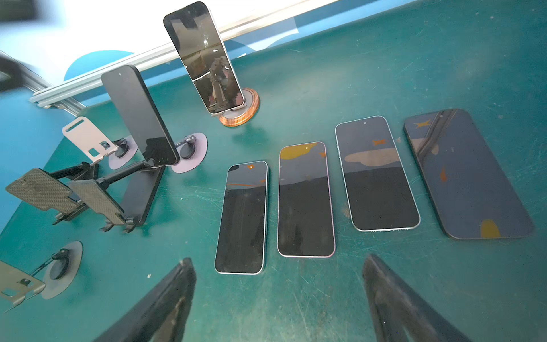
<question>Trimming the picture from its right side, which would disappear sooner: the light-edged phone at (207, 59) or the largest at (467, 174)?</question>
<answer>the largest</answer>
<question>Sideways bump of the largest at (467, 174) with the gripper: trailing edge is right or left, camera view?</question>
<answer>left</answer>
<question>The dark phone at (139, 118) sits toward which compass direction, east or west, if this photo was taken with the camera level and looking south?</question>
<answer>east</answer>
